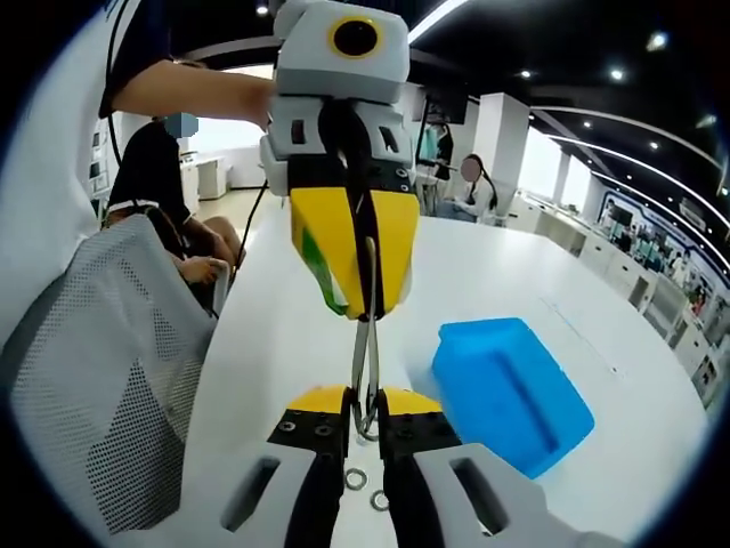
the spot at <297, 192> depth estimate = 8.1cm
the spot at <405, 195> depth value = 9.5cm
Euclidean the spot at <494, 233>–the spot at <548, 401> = 69.0cm
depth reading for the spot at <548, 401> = 17.8cm
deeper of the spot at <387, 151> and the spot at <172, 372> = The spot at <172, 372>
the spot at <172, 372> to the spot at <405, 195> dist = 25.8cm
